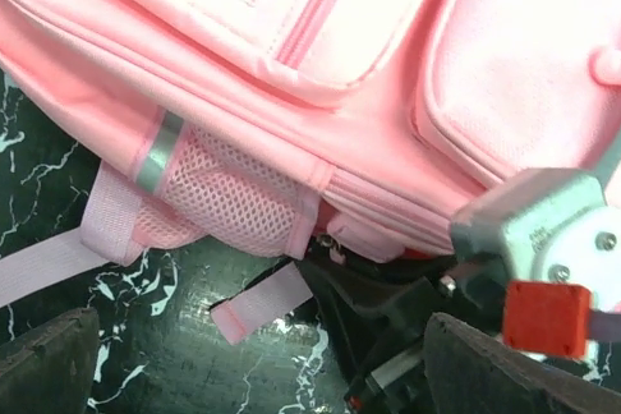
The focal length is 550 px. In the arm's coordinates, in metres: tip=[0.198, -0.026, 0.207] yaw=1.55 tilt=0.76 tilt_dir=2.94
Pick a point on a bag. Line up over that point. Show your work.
Bag: at (306, 92)
Spot straight below the gripper: (208, 247)
Gap right in the image ≈ 0.029 m
Gap up in the image ≈ 0.073 m
Image right, in the arm's axes = (cos(yaw), sin(yaw)) = (cos(1.55), sin(1.55)) = (0.021, 1.000)
Image up, in the arm's axes = (-sin(yaw), cos(yaw)) = (-1.000, 0.021)
Move = gap right · image right + gap up · image up = 0.029 · (0.021, 1.000) + 0.073 · (-1.000, 0.021) = (-0.072, 0.031) m
Goal = tip + move = (0.198, -0.026) + (-0.072, 0.031) = (0.126, 0.005) m
Distance to move = √((-0.072)² + 0.031²) = 0.078 m
Lined up to begin with (within 0.02 m)? 0.078 ≥ 0.02, so no
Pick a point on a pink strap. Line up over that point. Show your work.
Pink strap: at (279, 294)
Spot straight below the gripper: (208, 247)
Gap right in the image ≈ 0.044 m
Gap up in the image ≈ -0.030 m
Image right, in the arm's axes = (cos(yaw), sin(yaw)) = (cos(1.55), sin(1.55)) = (0.021, 1.000)
Image up, in the arm's axes = (-sin(yaw), cos(yaw)) = (-1.000, 0.021)
Move = gap right · image right + gap up · image up = 0.044 · (0.021, 1.000) + (-0.030) · (-1.000, 0.021) = (0.031, 0.043) m
Goal = tip + move = (0.198, -0.026) + (0.031, 0.043) = (0.229, 0.017) m
Distance to move = √(0.031² + 0.043²) = 0.053 m
Lined up to begin with (within 0.02 m)? 0.053 ≥ 0.02, so no
